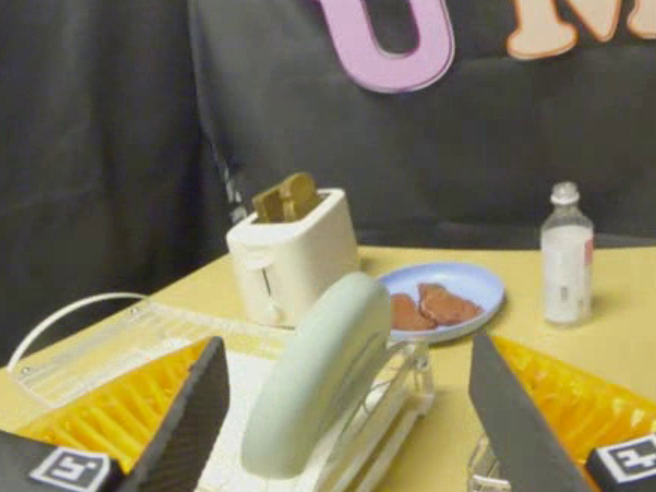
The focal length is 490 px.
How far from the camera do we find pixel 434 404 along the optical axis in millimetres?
440

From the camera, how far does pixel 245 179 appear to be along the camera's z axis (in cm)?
112.5

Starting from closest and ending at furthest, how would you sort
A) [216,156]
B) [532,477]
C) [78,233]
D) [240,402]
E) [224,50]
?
1. [532,477]
2. [240,402]
3. [78,233]
4. [224,50]
5. [216,156]

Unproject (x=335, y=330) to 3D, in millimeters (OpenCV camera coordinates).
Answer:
(4, 54, 270)

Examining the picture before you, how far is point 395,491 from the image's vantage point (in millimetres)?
350

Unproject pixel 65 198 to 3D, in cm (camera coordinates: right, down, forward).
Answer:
(-48.5, -7.7, 81.6)

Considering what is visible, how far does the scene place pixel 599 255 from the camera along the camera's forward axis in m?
0.617

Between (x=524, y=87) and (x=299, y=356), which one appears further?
(x=524, y=87)

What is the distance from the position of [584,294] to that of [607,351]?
77 millimetres

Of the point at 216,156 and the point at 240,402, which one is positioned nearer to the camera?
the point at 240,402

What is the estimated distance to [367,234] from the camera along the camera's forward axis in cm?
106.0

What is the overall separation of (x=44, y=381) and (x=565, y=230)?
66.4 cm

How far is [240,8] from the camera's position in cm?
91.3

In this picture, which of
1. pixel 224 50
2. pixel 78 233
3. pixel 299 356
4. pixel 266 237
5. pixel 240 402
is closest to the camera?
pixel 299 356

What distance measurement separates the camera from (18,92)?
2.293 ft

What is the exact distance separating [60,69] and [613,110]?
961 millimetres

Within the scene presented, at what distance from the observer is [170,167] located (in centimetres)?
100.7

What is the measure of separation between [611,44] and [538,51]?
124 mm

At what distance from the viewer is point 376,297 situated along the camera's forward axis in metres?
0.299

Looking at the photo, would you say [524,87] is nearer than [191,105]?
Yes

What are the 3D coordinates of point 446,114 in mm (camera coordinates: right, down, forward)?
(211, -262, 823)

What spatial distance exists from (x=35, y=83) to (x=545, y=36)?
2.889ft

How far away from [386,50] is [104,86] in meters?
0.553
